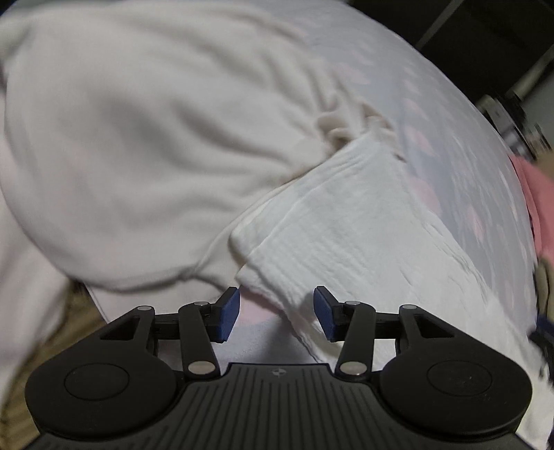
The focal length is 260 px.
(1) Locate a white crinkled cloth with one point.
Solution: (x=353, y=228)
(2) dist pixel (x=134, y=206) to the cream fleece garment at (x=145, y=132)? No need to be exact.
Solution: 5 cm
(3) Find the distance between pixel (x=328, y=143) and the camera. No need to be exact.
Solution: 22 cm
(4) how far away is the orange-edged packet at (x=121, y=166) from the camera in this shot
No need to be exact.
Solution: not visible
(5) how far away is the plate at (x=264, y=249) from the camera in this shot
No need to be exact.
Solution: not visible
